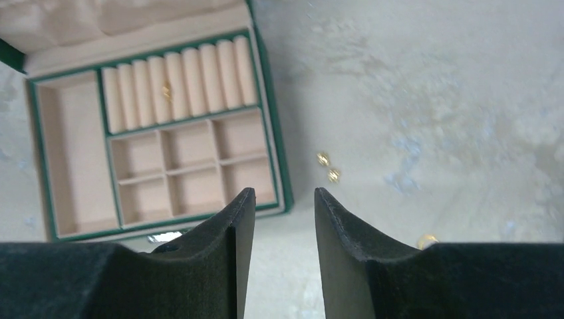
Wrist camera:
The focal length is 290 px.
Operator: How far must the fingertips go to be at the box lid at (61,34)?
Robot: 25.6 cm.
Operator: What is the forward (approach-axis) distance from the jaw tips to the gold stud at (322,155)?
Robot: 11.2 cm.
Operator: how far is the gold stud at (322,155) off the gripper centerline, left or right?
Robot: Right by 3.8 cm.
